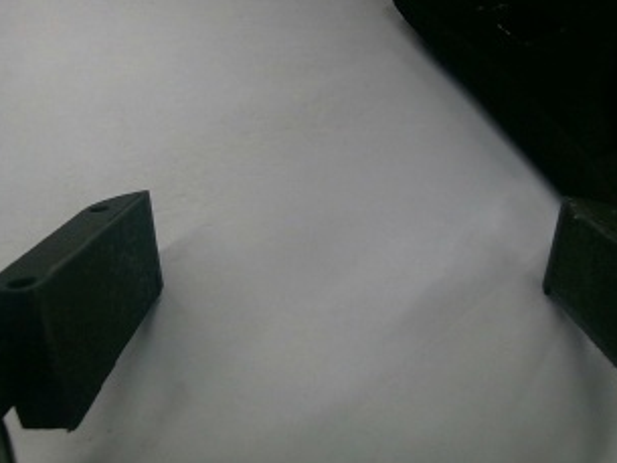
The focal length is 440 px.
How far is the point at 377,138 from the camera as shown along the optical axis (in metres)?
0.122

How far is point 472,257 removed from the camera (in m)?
0.106

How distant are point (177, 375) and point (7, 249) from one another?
0.173 ft

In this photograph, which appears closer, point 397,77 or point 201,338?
point 201,338

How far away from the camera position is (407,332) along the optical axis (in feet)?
0.321

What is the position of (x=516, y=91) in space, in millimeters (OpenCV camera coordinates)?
(55, -37, 113)

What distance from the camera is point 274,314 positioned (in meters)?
0.100

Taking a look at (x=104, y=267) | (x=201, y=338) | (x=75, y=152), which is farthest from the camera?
(x=75, y=152)

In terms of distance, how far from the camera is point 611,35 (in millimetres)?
122

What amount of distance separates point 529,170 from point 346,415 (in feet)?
0.257

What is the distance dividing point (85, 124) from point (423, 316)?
0.340ft

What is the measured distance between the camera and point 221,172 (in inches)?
4.59

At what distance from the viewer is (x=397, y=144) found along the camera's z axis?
121mm

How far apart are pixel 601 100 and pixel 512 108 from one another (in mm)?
22

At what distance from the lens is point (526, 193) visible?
114mm

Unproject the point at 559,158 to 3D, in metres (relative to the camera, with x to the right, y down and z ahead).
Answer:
(0.062, -0.018, 0.105)

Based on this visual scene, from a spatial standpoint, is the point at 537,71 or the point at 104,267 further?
the point at 537,71

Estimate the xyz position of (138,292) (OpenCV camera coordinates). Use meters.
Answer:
(-0.032, 0.012, 0.085)

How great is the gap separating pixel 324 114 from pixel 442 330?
0.067m

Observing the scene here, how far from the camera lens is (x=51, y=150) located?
0.392 feet

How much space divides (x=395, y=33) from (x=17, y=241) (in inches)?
4.85

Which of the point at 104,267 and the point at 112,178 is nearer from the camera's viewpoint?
the point at 104,267

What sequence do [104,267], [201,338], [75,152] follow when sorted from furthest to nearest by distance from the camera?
[75,152] → [201,338] → [104,267]
